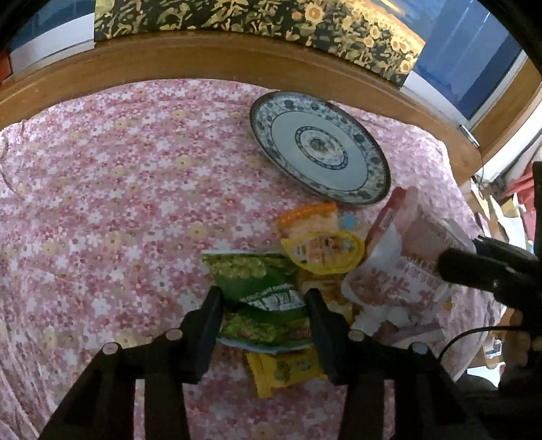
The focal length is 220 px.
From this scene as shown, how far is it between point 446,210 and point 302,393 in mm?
349

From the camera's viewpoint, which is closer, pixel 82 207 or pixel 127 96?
pixel 82 207

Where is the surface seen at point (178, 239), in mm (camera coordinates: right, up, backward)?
(-61, -13, -136)

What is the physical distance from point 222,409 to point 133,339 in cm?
6.5

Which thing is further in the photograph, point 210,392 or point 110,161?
point 110,161

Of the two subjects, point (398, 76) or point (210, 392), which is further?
point (398, 76)

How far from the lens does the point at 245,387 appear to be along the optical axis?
3.96 inches

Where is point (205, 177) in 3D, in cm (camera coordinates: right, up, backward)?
(-5.2, 3.5, -16.9)

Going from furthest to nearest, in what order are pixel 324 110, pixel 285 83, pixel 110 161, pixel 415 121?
pixel 415 121 → pixel 324 110 → pixel 285 83 → pixel 110 161

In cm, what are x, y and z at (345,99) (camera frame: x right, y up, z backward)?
(11.2, 18.1, -28.2)

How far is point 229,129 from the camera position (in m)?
0.21

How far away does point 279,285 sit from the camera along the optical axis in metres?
0.11

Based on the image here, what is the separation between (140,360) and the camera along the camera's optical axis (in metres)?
0.06

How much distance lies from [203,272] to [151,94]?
0.20m

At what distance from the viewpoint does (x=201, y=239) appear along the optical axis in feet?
0.47

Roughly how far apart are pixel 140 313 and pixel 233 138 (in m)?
0.17

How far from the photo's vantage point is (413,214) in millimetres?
96

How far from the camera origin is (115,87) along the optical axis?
0.17 meters

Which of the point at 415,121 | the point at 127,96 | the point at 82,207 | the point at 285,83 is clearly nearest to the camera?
the point at 82,207

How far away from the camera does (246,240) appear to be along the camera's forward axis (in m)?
0.15

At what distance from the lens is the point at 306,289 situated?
11.7cm

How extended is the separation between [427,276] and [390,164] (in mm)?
226

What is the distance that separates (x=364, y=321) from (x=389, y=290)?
2.7cm
